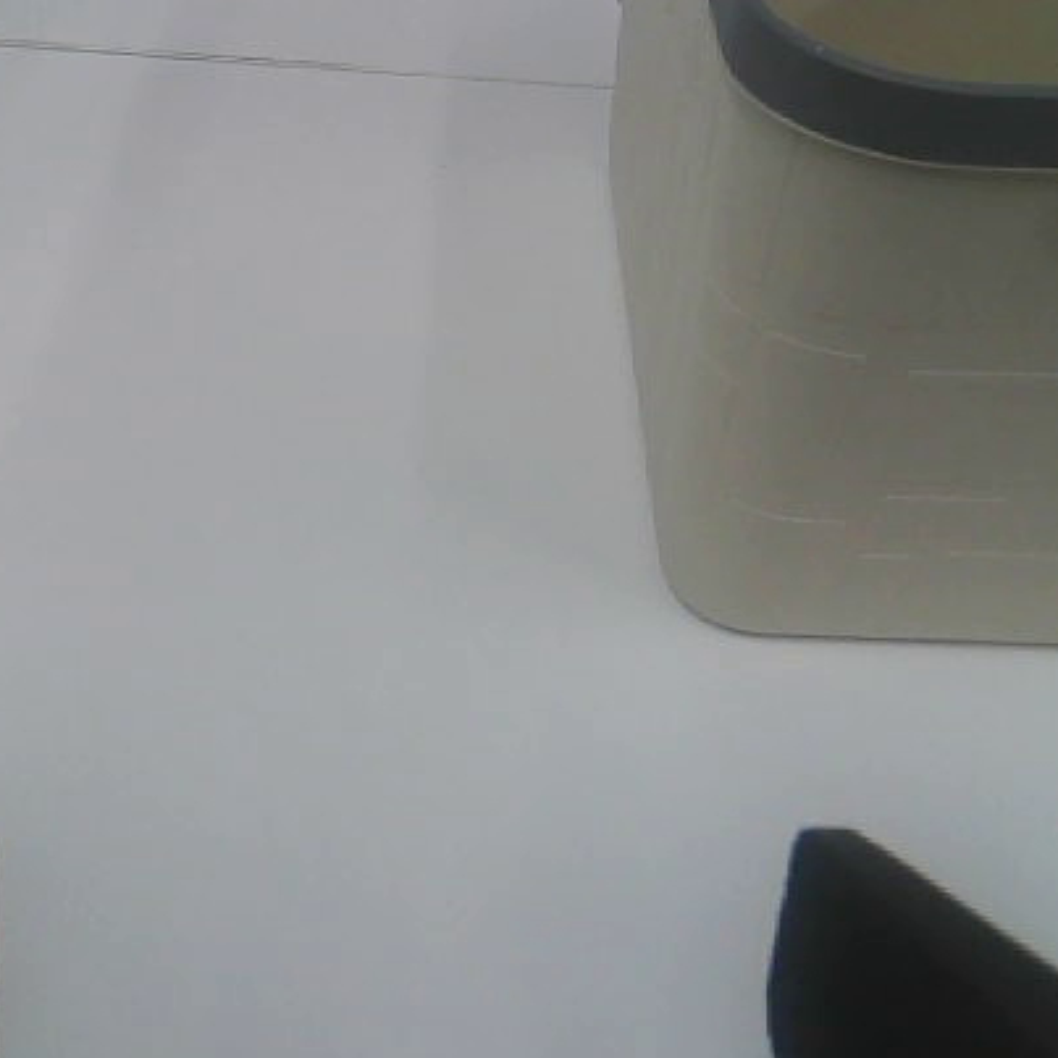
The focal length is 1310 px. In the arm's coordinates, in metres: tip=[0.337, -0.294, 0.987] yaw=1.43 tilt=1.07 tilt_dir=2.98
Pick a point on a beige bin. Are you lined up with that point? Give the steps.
Beige bin: pixel (933, 363)
Where the gripper would land if lowered vertically: below the image
Offset right in the image ≈ 0.150 m
Offset up in the image ≈ 0.209 m
Image right, in the arm's axes = (cos(yaw), sin(yaw)) = (cos(1.43), sin(1.43)) = (0.140, 0.990)
Image up, in the arm's axes = (-sin(yaw), cos(yaw)) = (-0.990, 0.140)
Move = offset right · image right + offset up · image up = 0.150 · (0.140, 0.990) + 0.209 · (-0.990, 0.140) = (-0.186, 0.178) m
New position = tip + move = (0.337, -0.294) + (-0.186, 0.178) = (0.151, -0.116) m
Length of the move = √((-0.186)² + 0.178²) = 0.257 m
Lined up (within 0.02 m)? 0.257 ≥ 0.02, so no
